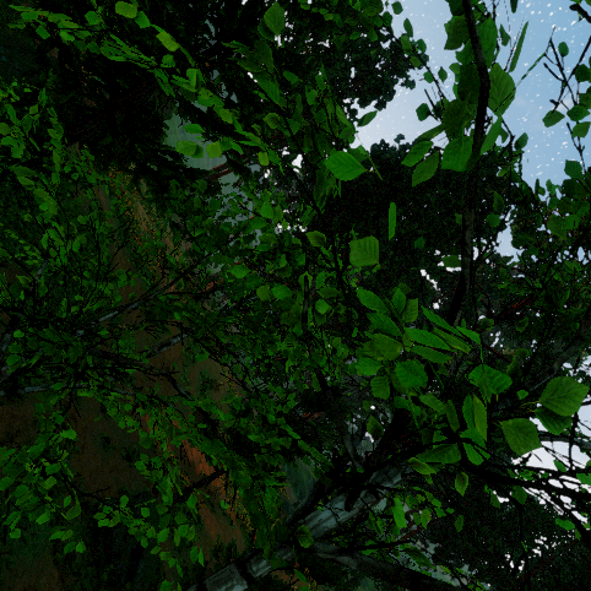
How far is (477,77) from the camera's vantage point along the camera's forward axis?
3.30 meters

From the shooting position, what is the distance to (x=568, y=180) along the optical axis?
4186 mm

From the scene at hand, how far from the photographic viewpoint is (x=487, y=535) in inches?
1833

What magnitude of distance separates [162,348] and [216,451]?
48.7ft

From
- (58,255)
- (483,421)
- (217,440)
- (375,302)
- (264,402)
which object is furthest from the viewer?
(58,255)

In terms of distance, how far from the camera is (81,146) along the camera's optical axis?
39.0ft

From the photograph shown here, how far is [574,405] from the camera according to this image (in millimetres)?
2596

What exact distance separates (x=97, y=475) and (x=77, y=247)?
31.7 ft

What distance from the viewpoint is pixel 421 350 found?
9.69 feet

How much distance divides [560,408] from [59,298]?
52.7ft

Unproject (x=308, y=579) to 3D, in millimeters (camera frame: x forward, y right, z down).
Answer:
(26898, 906, 20146)

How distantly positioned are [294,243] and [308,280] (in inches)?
20.6

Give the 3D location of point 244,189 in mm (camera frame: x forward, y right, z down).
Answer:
(7919, -1013, -2092)

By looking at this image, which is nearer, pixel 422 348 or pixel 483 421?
pixel 483 421

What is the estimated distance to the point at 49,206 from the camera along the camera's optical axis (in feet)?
14.1

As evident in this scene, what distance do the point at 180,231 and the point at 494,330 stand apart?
81.6 meters

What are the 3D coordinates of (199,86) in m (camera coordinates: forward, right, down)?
(3.70, -0.89, -1.91)

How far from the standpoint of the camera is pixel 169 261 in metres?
5.28

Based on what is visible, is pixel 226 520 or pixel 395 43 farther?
pixel 395 43

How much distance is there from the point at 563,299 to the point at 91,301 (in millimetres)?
7775

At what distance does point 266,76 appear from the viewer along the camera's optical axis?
528cm

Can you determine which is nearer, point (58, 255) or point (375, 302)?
point (375, 302)

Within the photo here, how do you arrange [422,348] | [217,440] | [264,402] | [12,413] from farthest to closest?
[12,413] > [264,402] > [217,440] > [422,348]
